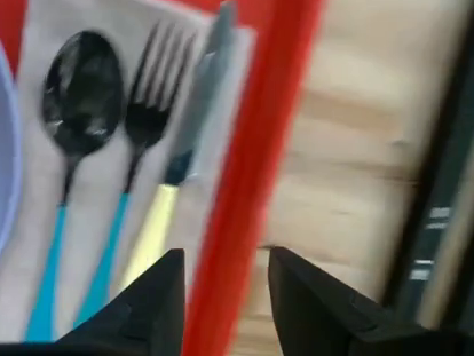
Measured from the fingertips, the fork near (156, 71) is 134 millimeters away.
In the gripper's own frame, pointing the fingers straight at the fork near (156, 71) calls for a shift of 30 millimeters left and 50 millimeters up.
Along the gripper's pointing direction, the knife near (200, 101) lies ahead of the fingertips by 124 millimeters.
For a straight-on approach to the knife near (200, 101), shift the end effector 5 millimeters left and 33 millimeters up.
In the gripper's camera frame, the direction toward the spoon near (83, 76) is up.
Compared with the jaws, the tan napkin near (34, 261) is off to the left.
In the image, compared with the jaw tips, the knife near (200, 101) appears higher.
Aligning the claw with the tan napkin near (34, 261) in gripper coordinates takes 101 millimeters left and 53 millimeters down.
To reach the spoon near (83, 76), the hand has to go left.
